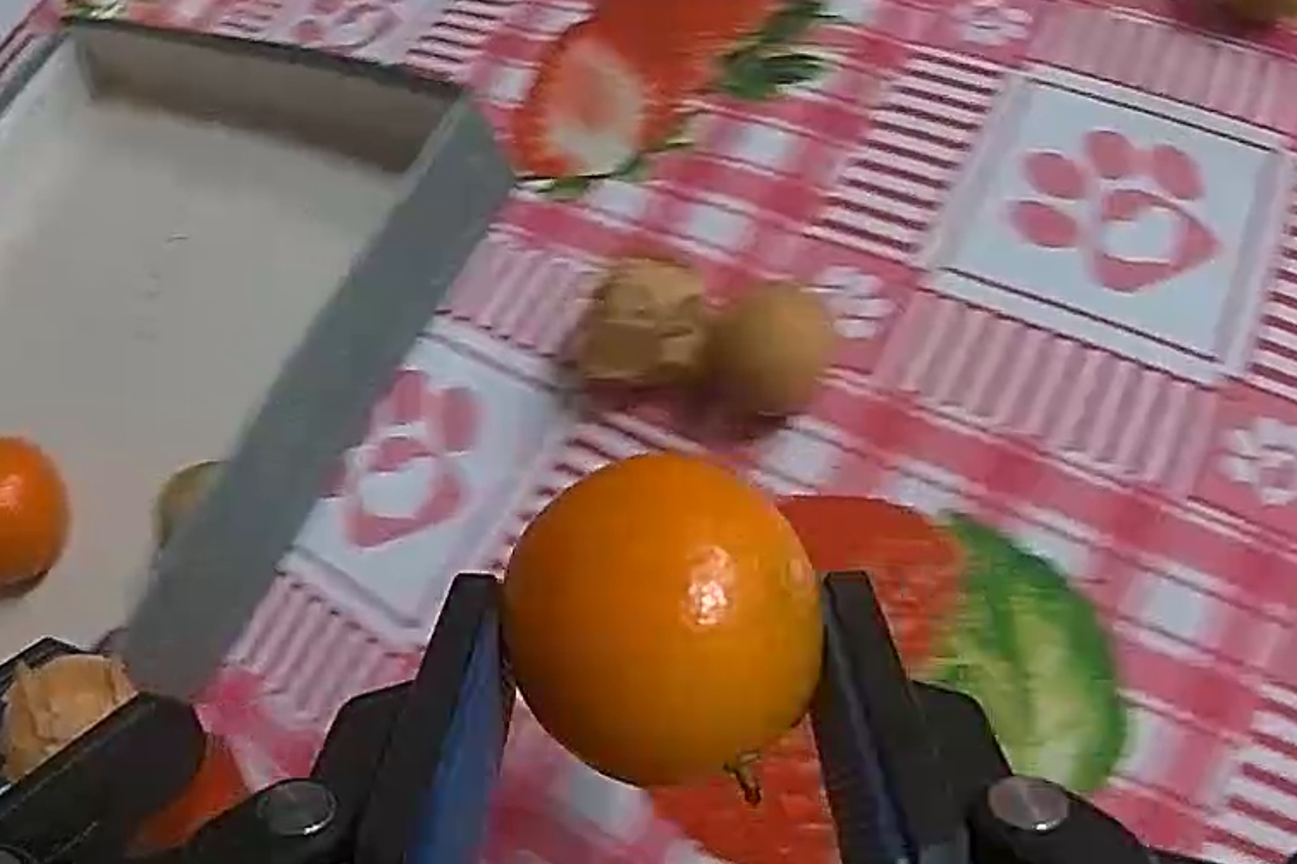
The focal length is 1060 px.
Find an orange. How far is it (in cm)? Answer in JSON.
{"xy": [657, 598], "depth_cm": 9.8}
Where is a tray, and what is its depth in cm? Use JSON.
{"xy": [188, 248], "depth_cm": 29.2}
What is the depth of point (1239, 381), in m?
0.190
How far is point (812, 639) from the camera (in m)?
0.105
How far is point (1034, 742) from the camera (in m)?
0.169
